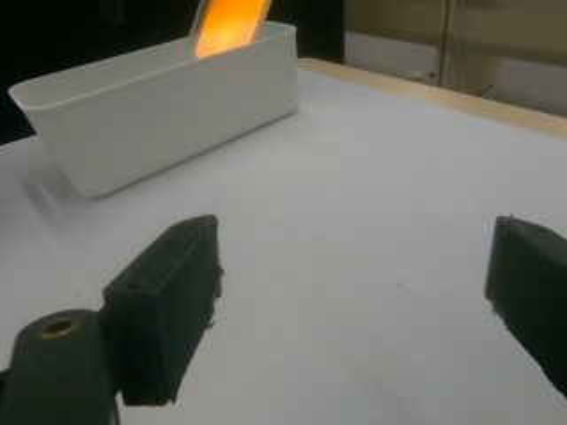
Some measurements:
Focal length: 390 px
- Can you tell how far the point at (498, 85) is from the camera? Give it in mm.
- about 2069 millimeters
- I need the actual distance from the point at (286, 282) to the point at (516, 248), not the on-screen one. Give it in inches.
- about 7.2 inches
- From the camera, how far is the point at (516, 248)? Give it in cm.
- about 8.4 centimeters
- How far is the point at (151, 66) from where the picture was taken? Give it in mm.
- about 431 millimeters
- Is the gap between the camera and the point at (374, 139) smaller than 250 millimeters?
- no
